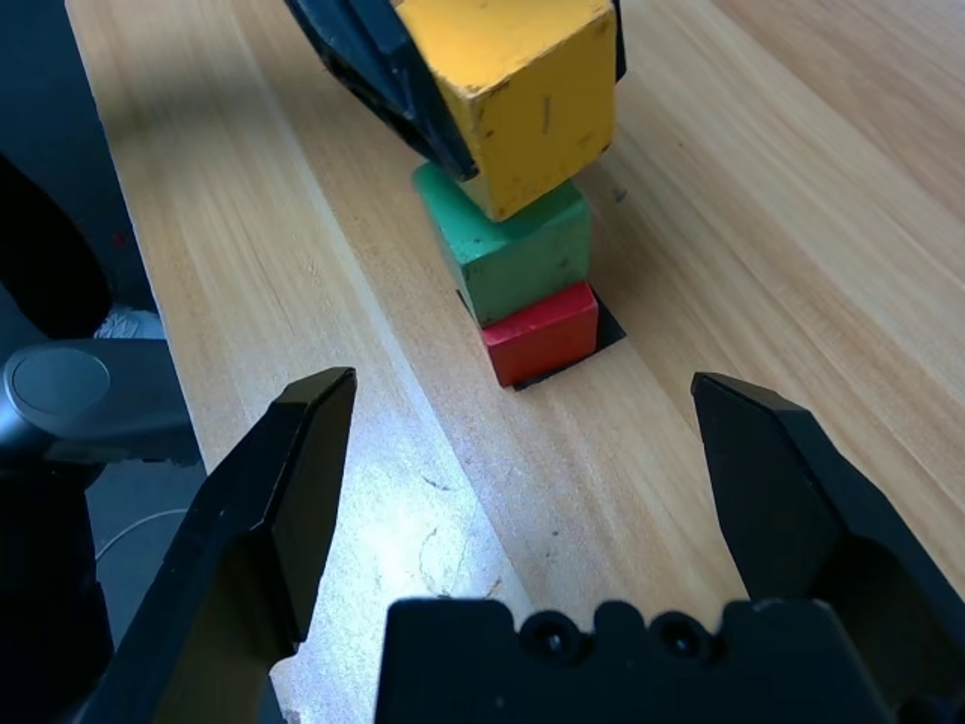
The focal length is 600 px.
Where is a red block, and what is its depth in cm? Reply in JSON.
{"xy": [548, 335], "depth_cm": 21.0}
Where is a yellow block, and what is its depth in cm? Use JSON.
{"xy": [523, 68], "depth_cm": 12.8}
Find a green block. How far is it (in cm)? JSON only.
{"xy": [510, 263], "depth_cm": 18.1}
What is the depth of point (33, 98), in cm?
147.3
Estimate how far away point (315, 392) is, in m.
0.109
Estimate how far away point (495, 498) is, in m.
0.221
